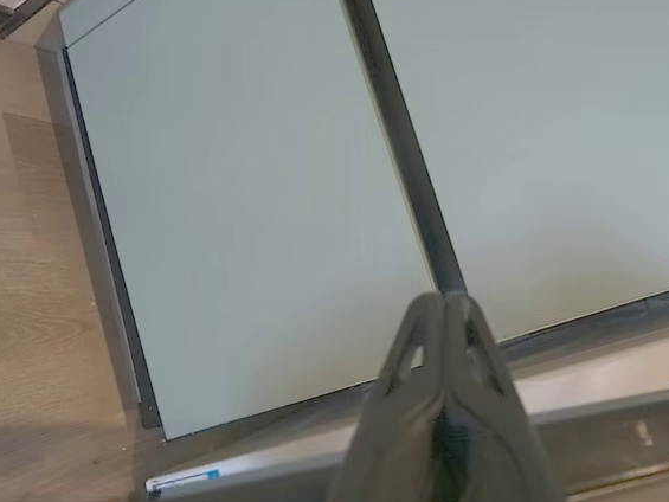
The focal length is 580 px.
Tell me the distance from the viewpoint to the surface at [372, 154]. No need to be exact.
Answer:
around 54 centimetres
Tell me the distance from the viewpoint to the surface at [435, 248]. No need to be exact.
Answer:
around 51 centimetres
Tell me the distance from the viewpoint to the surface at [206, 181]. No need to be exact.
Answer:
around 66 centimetres
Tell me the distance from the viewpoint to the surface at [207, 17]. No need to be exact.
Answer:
around 65 centimetres
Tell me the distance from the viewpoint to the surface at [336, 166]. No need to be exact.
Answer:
around 56 centimetres
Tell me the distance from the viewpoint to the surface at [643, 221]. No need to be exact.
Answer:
around 41 centimetres
